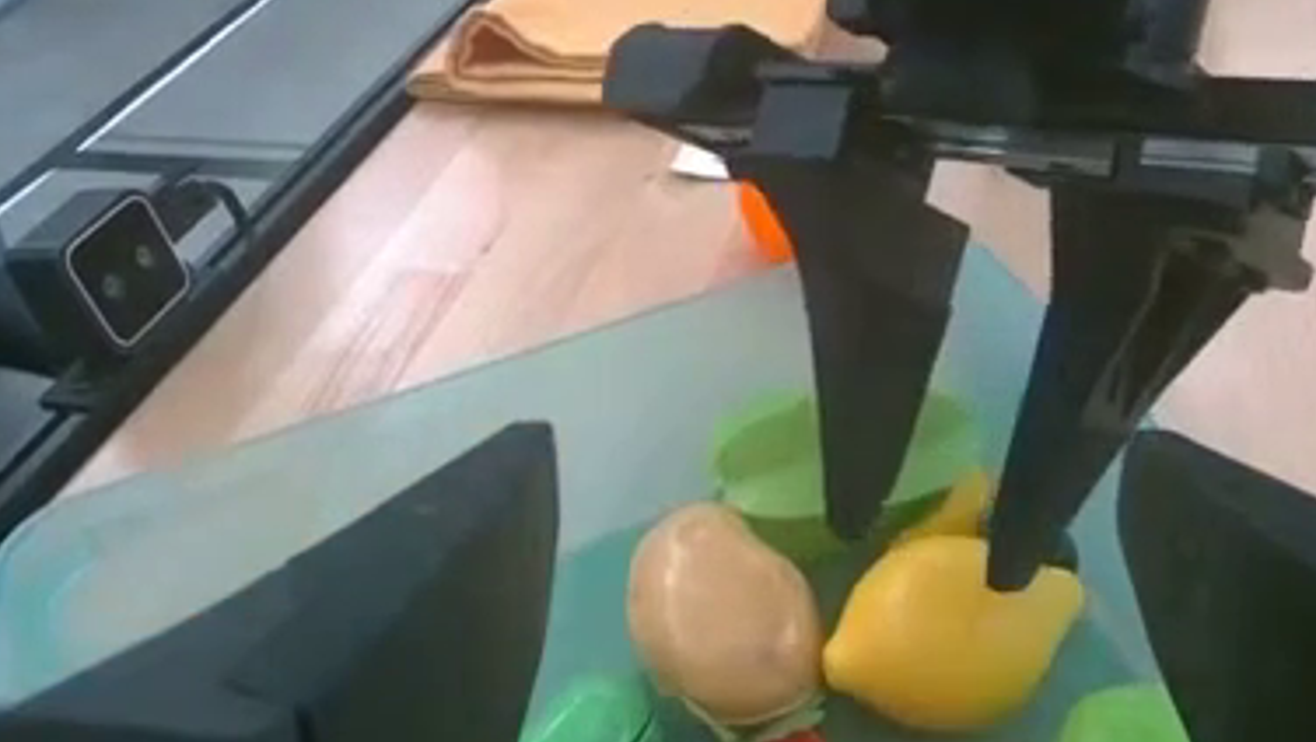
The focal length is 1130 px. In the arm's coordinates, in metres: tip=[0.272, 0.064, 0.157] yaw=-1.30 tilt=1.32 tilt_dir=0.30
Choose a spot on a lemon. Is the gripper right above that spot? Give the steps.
Lemon: at (939, 649)
Spot straight below the gripper: below the image
Offset right in the image ≈ 0.019 m
Offset up in the image ≈ 0.081 m
Image right, in the arm's axes = (cos(yaw), sin(yaw)) = (cos(-1.30), sin(-1.30)) = (0.267, -0.964)
Image up, in the arm's axes = (-sin(yaw), cos(yaw)) = (0.964, 0.267)
Move = offset right × image right + offset up × image up = 0.019 × (0.267, -0.964) + 0.081 × (0.964, 0.267) = (0.083, 0.003) m
New position = tip + move = (0.272, 0.064) + (0.083, 0.003) = (0.355, 0.067) m
Length of the move = √(0.083² + 0.003²) = 0.083 m
Lined up (within 0.02 m)? 0.083 ≥ 0.02, so no
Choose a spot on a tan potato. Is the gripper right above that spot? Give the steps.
Tan potato: at (722, 617)
Spot straight below the gripper: below the image
Offset right in the image ≈ -0.029 m
Offset up in the image ≈ 0.094 m
Image right, in the arm's axes = (cos(yaw), sin(yaw)) = (cos(-1.30), sin(-1.30)) = (0.267, -0.964)
Image up, in the arm's axes = (-sin(yaw), cos(yaw)) = (0.964, 0.267)
Move = offset right × image right + offset up × image up = -0.029 × (0.267, -0.964) + 0.094 × (0.964, 0.267) = (0.083, 0.053) m
New position = tip + move = (0.272, 0.064) + (0.083, 0.053) = (0.355, 0.117) m
Length of the move = √(0.083² + 0.053²) = 0.098 m
Lined up (within 0.02 m)? 0.098 ≥ 0.02, so no
